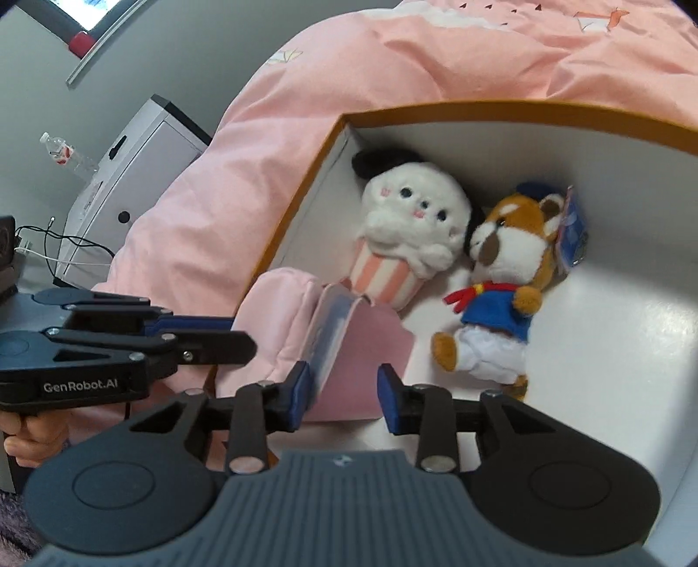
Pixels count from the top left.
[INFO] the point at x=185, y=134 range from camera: 23 in
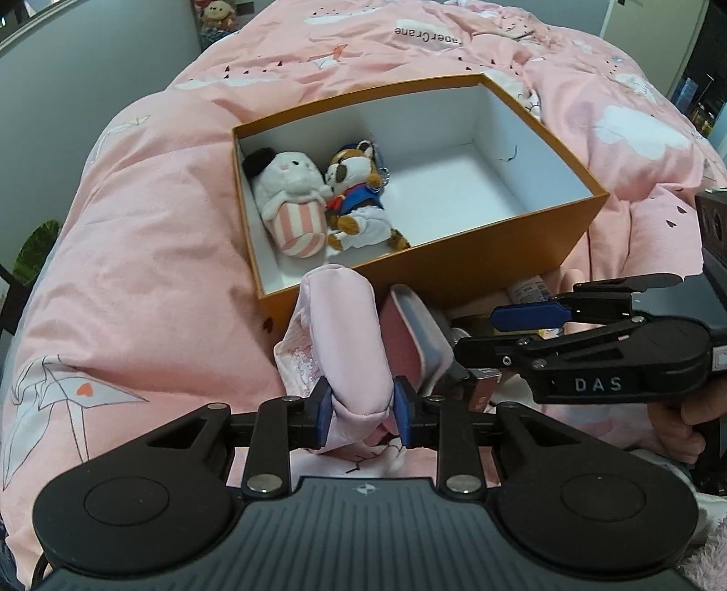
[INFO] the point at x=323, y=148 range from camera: 14 in
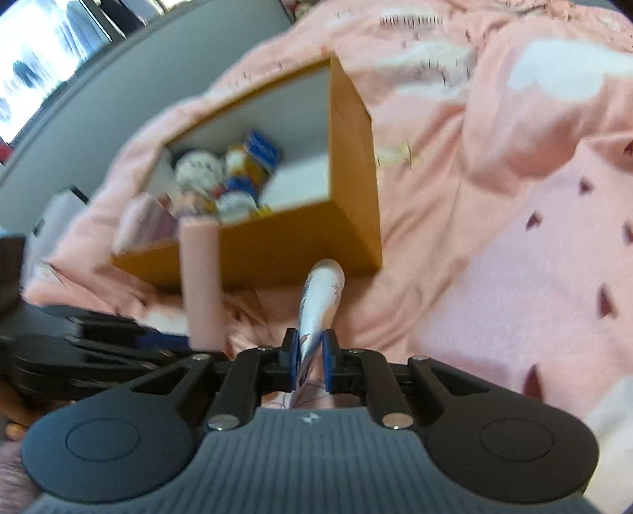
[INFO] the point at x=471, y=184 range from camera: 9 in
